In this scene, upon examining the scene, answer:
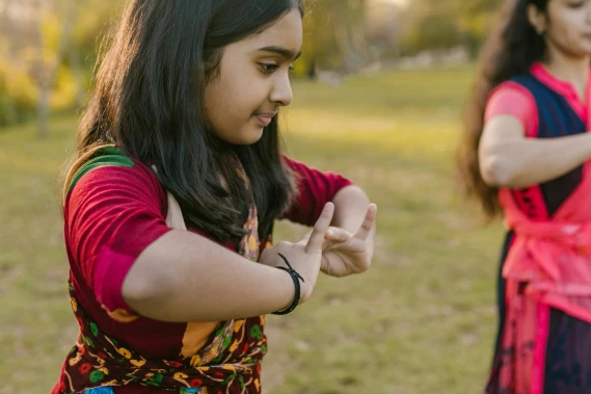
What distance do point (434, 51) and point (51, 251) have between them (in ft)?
171

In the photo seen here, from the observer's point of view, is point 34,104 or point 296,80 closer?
point 34,104

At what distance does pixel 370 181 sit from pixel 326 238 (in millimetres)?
8367

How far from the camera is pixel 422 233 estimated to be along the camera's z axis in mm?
7057

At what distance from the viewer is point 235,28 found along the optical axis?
1.35 meters

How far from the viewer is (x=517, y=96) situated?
233 centimetres

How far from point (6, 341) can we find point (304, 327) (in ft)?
6.60

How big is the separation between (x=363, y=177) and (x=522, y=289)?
7.74 meters

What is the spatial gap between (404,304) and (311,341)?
94 cm

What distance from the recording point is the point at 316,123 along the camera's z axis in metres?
18.0

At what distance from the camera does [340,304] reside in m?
5.24

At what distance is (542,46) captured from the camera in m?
2.55

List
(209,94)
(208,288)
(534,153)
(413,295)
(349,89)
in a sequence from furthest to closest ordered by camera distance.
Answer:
(349,89) > (413,295) > (534,153) > (209,94) > (208,288)

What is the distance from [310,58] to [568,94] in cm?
98

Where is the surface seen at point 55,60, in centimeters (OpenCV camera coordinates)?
(-585, -333, 1697)

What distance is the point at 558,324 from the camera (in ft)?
7.42

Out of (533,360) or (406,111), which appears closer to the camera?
(533,360)

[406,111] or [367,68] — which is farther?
[367,68]

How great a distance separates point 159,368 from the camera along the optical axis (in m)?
1.45

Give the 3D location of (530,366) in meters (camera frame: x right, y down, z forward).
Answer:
(0.80, 0.58, 2.30)

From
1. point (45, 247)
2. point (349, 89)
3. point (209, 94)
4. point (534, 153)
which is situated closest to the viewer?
point (209, 94)

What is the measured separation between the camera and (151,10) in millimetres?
1388

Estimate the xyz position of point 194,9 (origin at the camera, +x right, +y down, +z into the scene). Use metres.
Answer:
(-0.20, -0.37, 1.35)
